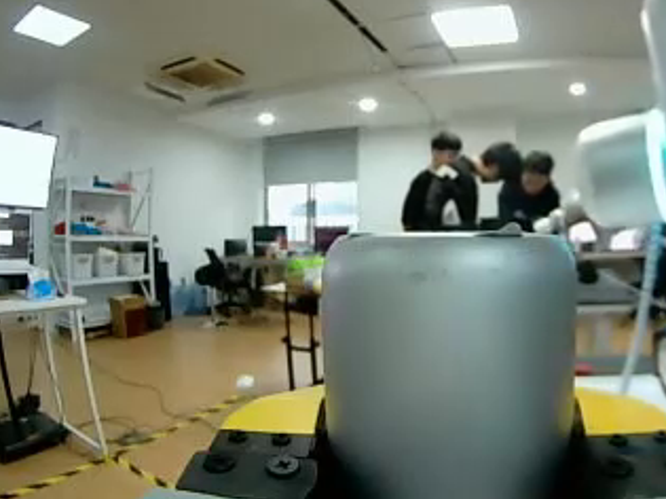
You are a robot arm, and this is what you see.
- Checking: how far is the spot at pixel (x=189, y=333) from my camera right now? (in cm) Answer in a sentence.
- The camera is 455 centimetres from the spot at pixel (x=189, y=333).
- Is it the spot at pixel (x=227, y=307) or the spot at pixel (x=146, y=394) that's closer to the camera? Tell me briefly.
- Going with the spot at pixel (x=146, y=394).
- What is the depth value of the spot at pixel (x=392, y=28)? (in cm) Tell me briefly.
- 318 centimetres.
